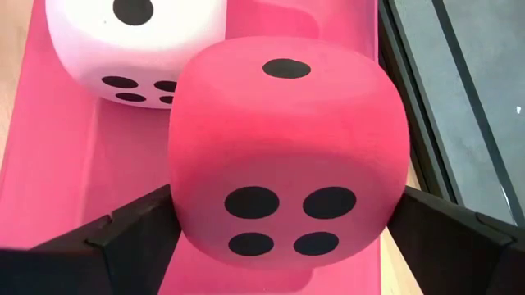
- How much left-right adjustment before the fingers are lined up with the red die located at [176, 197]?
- left by 4 cm
